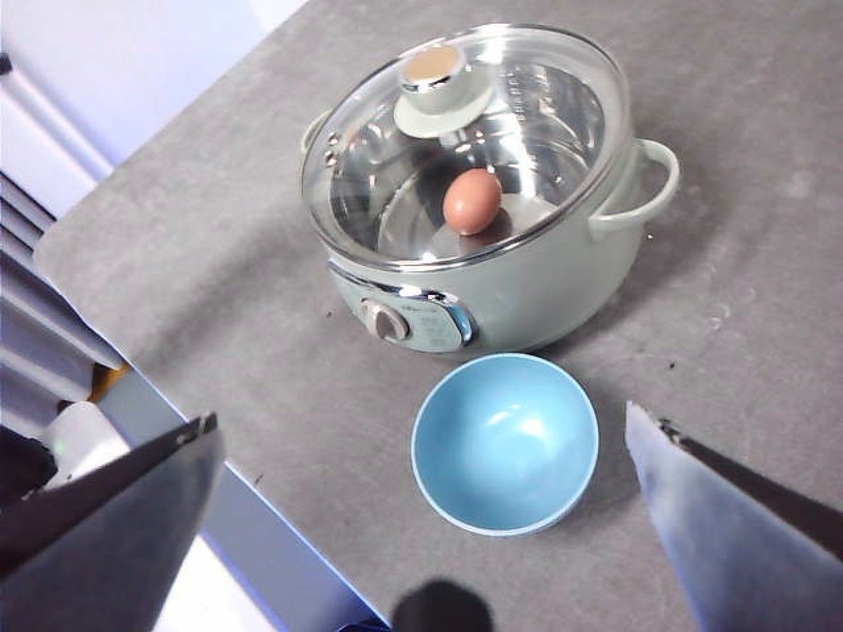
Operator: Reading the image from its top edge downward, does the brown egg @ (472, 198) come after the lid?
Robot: yes
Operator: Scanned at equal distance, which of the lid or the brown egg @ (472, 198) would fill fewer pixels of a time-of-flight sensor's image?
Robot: the brown egg
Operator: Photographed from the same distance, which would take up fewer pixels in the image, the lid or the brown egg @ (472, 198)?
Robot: the brown egg
